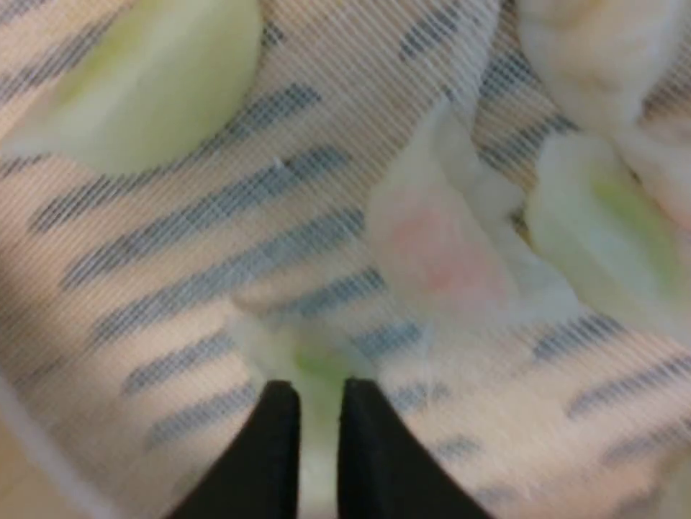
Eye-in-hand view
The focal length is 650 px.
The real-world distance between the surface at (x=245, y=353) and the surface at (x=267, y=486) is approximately 6 cm.
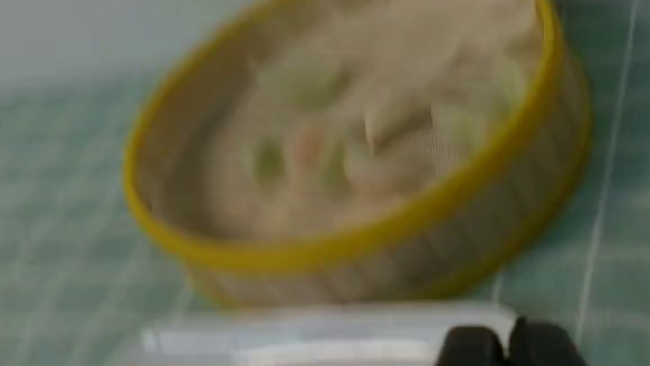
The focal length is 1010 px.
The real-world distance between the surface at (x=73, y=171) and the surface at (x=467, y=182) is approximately 37 cm.
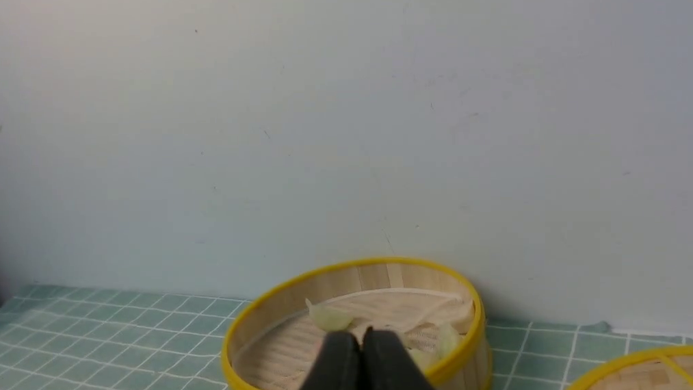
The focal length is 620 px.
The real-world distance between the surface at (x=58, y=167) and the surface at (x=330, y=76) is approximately 49 cm.
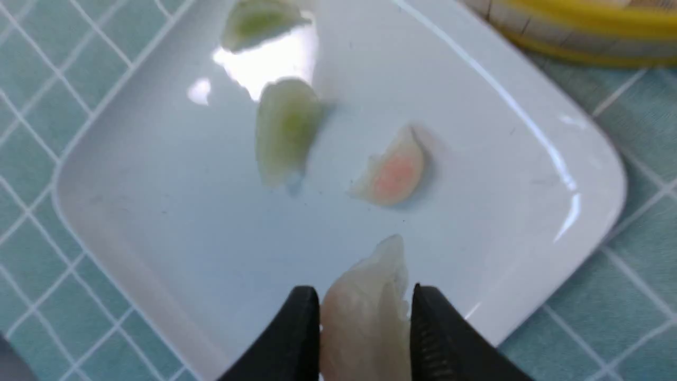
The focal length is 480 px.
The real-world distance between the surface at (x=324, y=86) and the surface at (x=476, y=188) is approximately 10 cm.
